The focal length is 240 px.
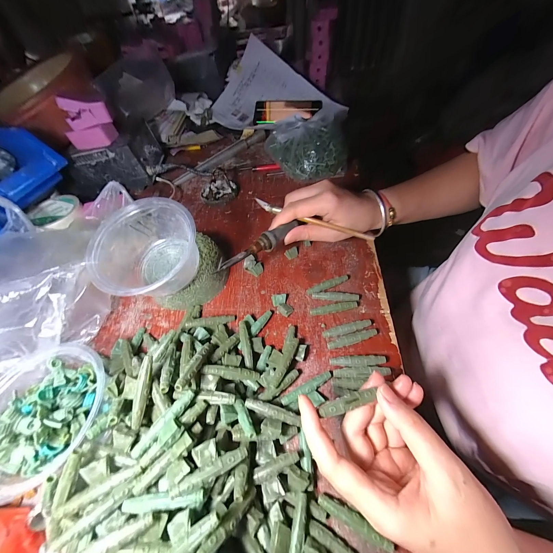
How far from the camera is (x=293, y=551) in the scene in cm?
16.8

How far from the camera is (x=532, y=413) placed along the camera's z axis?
15.7 centimetres

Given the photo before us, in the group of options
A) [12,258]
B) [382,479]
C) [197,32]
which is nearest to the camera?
[382,479]

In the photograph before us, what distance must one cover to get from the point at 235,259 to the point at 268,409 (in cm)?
15.5

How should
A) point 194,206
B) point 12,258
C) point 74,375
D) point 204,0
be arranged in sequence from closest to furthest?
point 74,375
point 12,258
point 194,206
point 204,0

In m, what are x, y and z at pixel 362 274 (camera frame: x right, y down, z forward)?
(0.116, -0.003, 0.324)

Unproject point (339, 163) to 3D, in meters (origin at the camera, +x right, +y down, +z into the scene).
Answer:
(0.118, -0.211, 0.450)

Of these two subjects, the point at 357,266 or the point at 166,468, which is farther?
the point at 357,266

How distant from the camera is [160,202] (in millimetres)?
270

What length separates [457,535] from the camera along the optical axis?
0.138m

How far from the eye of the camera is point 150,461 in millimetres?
180

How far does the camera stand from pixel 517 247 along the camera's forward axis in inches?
7.40

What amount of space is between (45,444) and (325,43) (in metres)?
0.957

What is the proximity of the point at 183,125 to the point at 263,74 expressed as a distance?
23.4 cm

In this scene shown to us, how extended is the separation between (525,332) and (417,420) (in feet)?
0.327

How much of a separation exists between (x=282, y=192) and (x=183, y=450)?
41.5 cm

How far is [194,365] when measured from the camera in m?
0.215

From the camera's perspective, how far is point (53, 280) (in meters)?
0.264

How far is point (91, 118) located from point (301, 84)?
0.465 metres

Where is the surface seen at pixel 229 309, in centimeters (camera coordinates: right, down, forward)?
(-6.1, 4.3, 31.2)

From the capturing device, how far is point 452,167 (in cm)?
33.9

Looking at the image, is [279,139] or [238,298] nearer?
[238,298]

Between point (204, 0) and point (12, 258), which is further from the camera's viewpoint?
point (204, 0)
